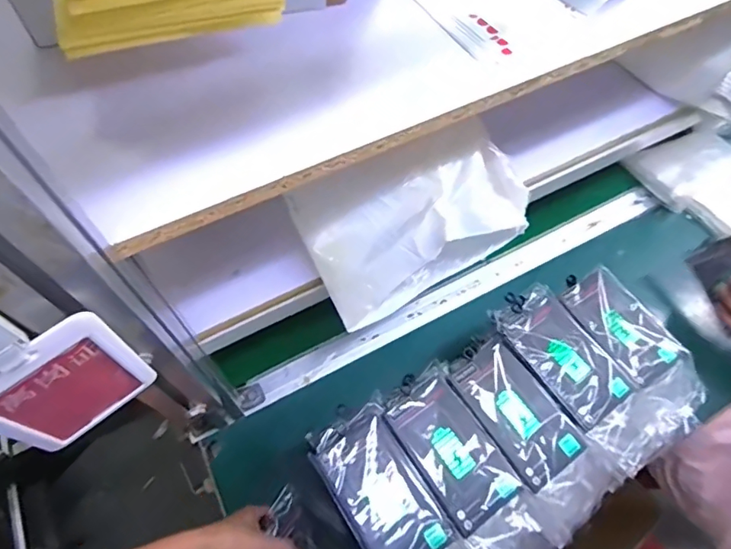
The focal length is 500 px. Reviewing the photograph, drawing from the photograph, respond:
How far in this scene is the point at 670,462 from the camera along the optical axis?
0.87m

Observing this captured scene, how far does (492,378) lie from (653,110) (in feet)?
1.41

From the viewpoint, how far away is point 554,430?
1.798 ft

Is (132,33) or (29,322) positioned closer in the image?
(29,322)

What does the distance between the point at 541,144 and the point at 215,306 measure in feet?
1.48

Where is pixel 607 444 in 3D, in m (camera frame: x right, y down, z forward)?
(0.254, 0.175, 0.567)

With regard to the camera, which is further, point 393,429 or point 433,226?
point 393,429

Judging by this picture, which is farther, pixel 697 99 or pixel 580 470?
pixel 697 99

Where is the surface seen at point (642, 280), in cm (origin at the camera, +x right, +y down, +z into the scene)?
(44.6, 0.3, 84.0)

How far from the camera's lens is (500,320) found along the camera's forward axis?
23.98 inches

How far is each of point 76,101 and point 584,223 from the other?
0.78m

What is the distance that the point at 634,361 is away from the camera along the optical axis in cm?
61.8

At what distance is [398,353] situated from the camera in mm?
786

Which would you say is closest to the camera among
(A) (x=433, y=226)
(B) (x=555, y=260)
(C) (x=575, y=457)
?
(A) (x=433, y=226)

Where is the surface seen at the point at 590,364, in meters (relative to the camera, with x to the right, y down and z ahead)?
(0.248, 0.095, 0.584)

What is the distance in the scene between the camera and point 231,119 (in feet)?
1.03

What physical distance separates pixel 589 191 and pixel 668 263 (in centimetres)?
16.8

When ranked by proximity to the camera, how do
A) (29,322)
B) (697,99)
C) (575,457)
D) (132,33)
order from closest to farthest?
(29,322)
(132,33)
(575,457)
(697,99)

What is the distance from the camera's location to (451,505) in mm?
520

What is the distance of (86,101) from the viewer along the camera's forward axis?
308 mm

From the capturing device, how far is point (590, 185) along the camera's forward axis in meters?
0.89

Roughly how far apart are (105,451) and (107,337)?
123.4 cm

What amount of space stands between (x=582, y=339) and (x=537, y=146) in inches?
9.53
